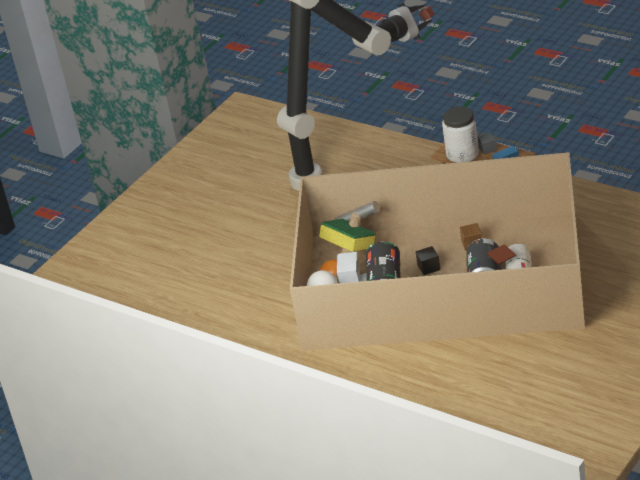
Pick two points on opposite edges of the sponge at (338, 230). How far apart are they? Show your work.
Actual span ≈ 12.2 cm
Endpoints: (321, 223), (370, 245)
Span in pixels = √((370 − 321)² + (245 − 223)²) = 54 px
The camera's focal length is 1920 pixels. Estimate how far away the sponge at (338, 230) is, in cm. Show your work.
Distance = focal length × actual span ÷ span in pixels = 1920 × 12.2 ÷ 54 = 433.8 cm
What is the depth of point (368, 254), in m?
4.088
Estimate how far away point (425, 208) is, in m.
4.338
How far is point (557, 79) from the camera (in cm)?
625.1
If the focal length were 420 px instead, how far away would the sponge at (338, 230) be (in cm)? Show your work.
Distance = focal length × actual span ÷ span in pixels = 420 × 12.2 ÷ 54 = 94.9 cm
